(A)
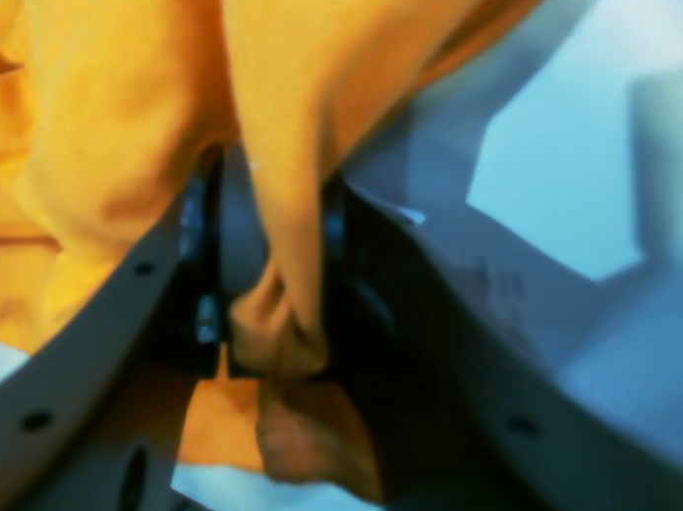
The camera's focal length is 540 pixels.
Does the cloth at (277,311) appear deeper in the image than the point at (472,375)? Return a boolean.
true
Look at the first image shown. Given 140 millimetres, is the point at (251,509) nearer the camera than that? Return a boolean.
false
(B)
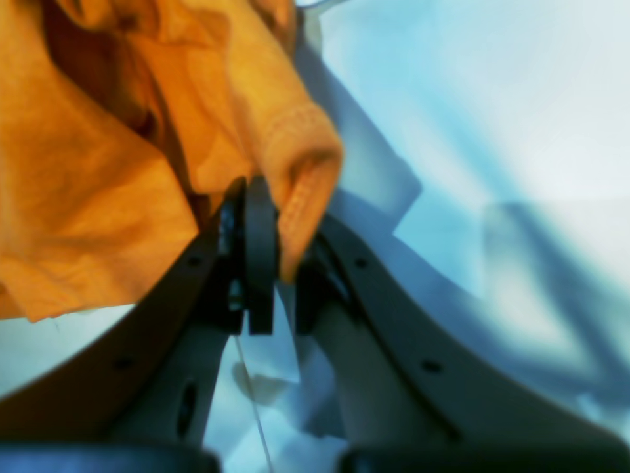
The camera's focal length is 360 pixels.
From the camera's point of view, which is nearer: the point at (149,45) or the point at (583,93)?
The point at (583,93) is the nearer one.
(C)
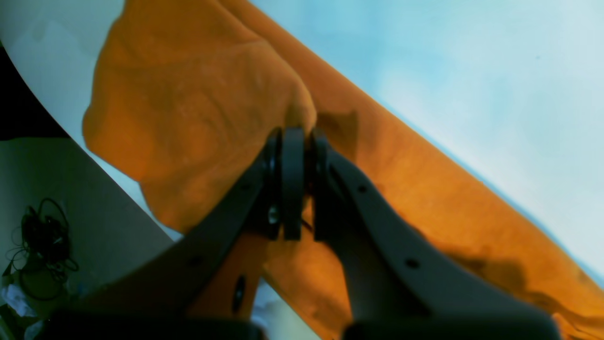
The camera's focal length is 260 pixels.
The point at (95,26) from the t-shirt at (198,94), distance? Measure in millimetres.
They're about 121 millimetres apart.
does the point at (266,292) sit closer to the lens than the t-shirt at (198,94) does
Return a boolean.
false
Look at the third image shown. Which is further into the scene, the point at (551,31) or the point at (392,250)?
The point at (551,31) sits farther back.
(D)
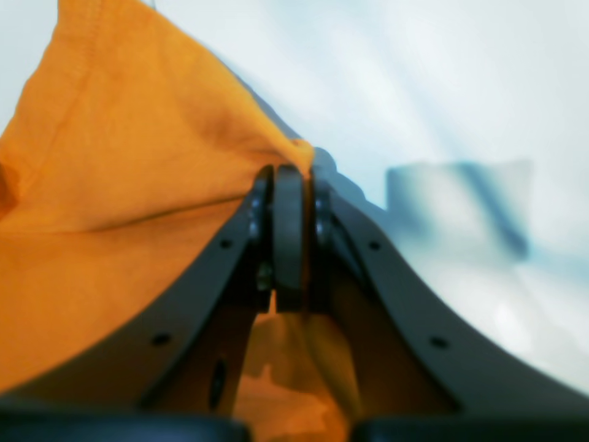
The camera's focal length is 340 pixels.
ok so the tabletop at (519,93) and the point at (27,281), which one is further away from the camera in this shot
The point at (27,281).
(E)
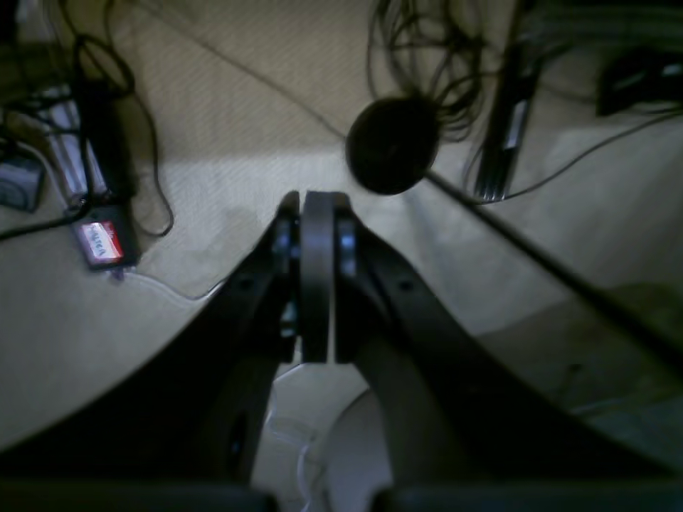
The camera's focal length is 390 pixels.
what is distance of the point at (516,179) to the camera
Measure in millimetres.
Roughly 406 millimetres.
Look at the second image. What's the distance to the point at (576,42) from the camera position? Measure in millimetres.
Maybe 85 millimetres.
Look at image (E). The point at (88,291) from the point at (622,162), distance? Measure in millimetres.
About 577 millimetres, straight-line.
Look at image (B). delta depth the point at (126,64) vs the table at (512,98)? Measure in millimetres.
Roughly 37 millimetres.
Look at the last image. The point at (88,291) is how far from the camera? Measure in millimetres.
It's 398 millimetres away.
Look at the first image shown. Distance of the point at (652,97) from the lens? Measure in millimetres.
It's 90 millimetres away.
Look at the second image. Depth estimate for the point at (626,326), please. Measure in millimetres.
94 millimetres from the camera.
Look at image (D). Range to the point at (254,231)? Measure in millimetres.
I'd say 90 millimetres.
